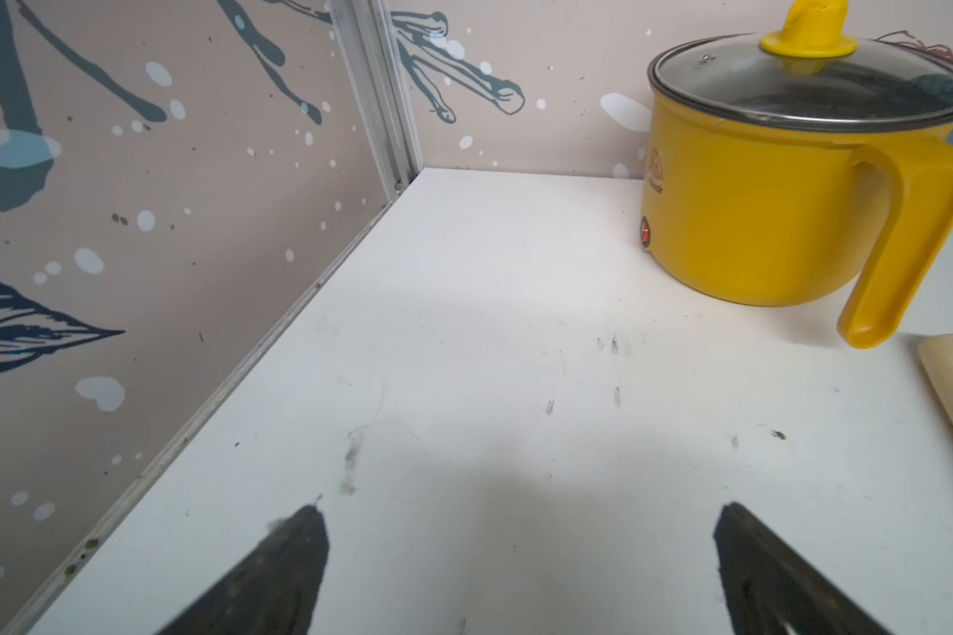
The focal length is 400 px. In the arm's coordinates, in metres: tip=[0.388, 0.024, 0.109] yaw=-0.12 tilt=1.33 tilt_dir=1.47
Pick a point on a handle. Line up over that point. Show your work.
Handle: pixel (925, 168)
Spot straight below the gripper: (533, 632)
Error right in the image ≈ 0.174 m
Error up in the image ≈ 0.122 m
Image right, in the arm's axes = (cos(yaw), sin(yaw)) = (cos(-0.12), sin(-0.12)) = (0.993, -0.120)
Image up, in the arm's axes = (-sin(yaw), cos(yaw)) = (0.120, 0.993)
Move = error right * image right + error up * image up = 0.174 * (0.993, -0.120) + 0.122 * (0.120, 0.993) = (0.187, 0.100) m
Target = tip + move = (0.388, 0.024) + (0.187, 0.100) = (0.575, 0.124) m
Distance to move = sqrt(0.187^2 + 0.100^2) = 0.212 m
Already lined up (within 0.02 m)? 0.212 >= 0.02, so no
